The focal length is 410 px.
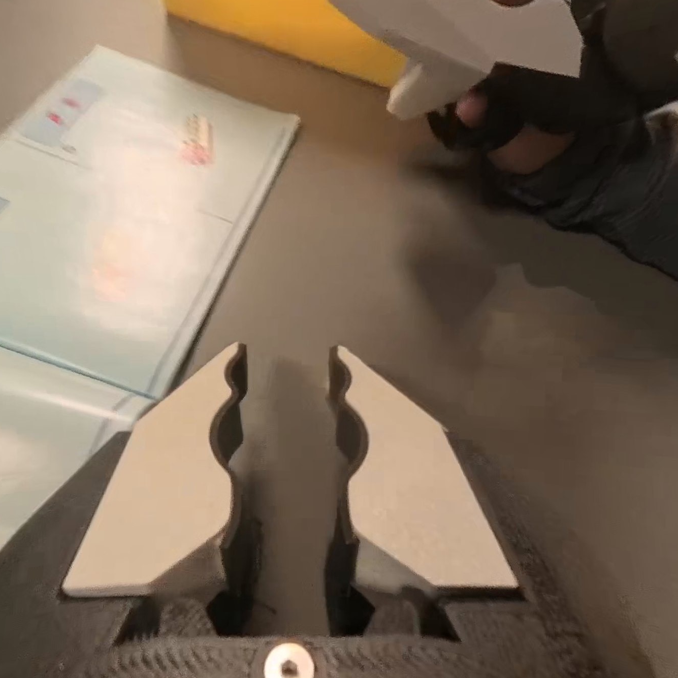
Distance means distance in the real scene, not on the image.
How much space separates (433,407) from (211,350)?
0.10 meters

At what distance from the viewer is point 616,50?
190mm

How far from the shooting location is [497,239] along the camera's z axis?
0.26 metres

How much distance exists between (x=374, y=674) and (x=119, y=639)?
3.5cm

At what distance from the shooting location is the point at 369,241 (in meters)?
0.23

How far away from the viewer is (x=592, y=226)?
11.13 inches

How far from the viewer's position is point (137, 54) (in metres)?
0.26

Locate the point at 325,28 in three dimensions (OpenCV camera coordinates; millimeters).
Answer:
(-12, -191, 288)

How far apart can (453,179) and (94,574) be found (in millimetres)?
285

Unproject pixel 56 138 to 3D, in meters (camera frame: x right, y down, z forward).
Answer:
(-0.143, -0.099, 0.207)

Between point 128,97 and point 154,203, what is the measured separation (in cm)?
8.1

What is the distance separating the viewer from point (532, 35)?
178mm

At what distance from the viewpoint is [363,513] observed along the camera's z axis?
0.07 meters

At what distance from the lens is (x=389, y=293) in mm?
217

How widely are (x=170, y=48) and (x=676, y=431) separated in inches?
14.19

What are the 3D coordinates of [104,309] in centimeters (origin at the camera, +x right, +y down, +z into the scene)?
(-9.8, -1.1, 16.4)

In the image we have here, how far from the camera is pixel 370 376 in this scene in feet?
0.38
